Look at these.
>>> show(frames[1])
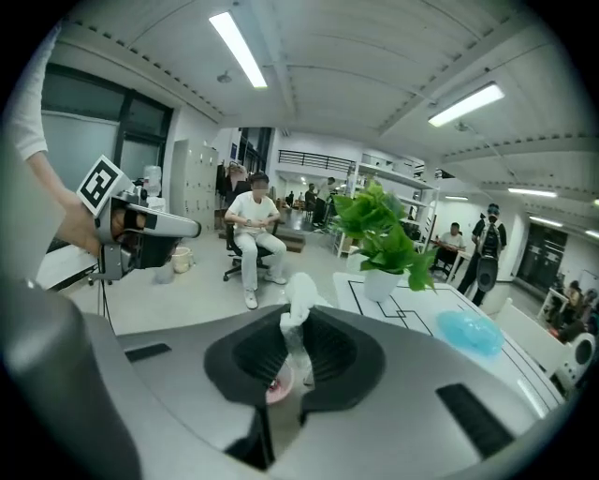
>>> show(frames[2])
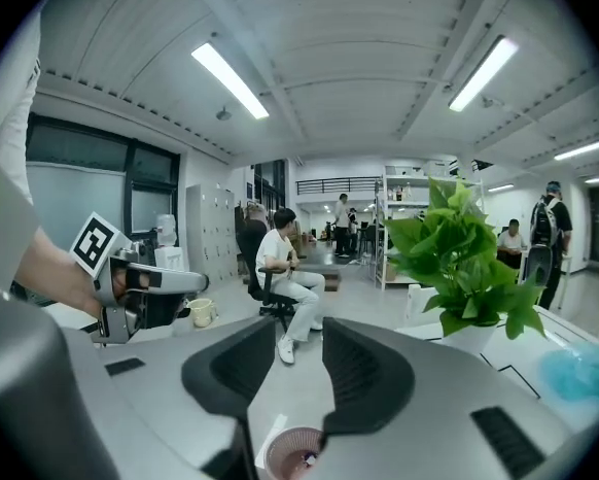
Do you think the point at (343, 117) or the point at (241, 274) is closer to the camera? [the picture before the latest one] I'd say the point at (241, 274).
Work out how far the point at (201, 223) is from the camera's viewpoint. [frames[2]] Roughly 2.35 meters.
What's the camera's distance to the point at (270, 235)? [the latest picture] I'd say 1.40 meters.
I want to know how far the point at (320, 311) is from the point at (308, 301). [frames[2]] Looks like 0.73 meters.
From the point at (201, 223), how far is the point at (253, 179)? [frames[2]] Just about 2.88 meters.
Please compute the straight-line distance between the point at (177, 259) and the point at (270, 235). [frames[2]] Roughly 1.61 meters in a straight line.
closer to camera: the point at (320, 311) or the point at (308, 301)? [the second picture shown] It looks like the point at (308, 301) is nearer.
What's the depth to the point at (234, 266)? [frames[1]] About 1.84 meters from the camera.
